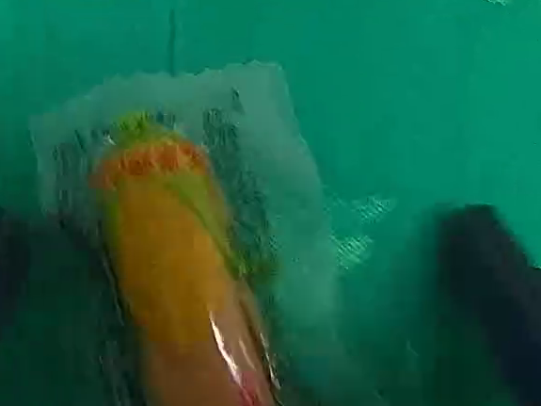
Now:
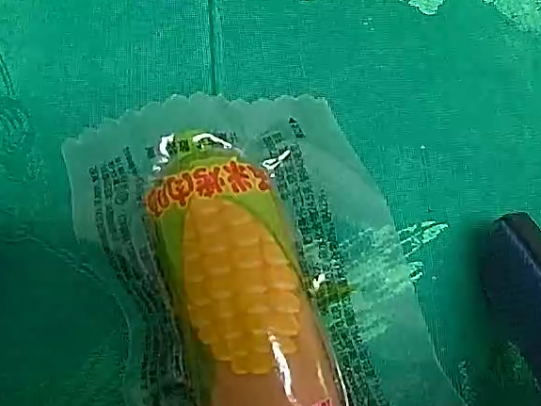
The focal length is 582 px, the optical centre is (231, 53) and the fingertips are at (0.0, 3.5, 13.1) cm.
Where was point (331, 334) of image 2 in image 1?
[259, 311]
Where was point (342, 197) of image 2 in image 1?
[282, 176]
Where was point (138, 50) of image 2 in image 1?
[102, 25]
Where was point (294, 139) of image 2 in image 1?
[241, 117]
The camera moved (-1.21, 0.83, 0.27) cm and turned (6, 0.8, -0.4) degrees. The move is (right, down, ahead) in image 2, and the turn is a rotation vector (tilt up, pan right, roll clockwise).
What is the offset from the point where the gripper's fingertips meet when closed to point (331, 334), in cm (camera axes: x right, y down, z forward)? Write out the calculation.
In image 1: (259, 311)
Lens distortion: too large to triangulate
Depth ≈ 10.1 cm
Right of the camera ≈ 1.9 cm
Down from the camera ≈ 5.4 cm
Offset = (right, down, depth) - fingertips = (1.9, 5.4, 10.1) - (0.0, 3.5, 13.1) = (1.9, 1.9, -3.0) cm
Between the fingers? maybe
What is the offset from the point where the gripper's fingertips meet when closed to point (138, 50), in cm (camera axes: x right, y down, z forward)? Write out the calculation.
In image 1: (102, 25)
Lens distortion: small
Corrected for the turn = (102, 25) rotated by (-6, -0.8, 0.4) degrees = (93, 85)
Disparity in x = 93 - 138 = -45 px
Pixels from centre = 93 - 231 = -138 px
Depth = (focal length · move right - pixels from centre · move ahead) / disparity = (582 · (-1.21) - (-138) · 0.27) / (-45) = (-704.22 - (-37.26)) / (-45) = -666.96 / (-45) = 14.8 cm
Right of the camera = (x - centre x) · depth / focal length = (138 - 231) · 14.8 / 582 = -2.4 cm
Down from the camera = (y - centre y) · depth / focal length = (50 - 53) · 14.8 / 582 = -0.1 cm
Offset = (right, down, depth) - fingertips = (-2.4, -0.1, 14.8) - (0.0, 3.5, 13.1) = (-2.4, -3.6, 1.7) cm
Between the fingers? no
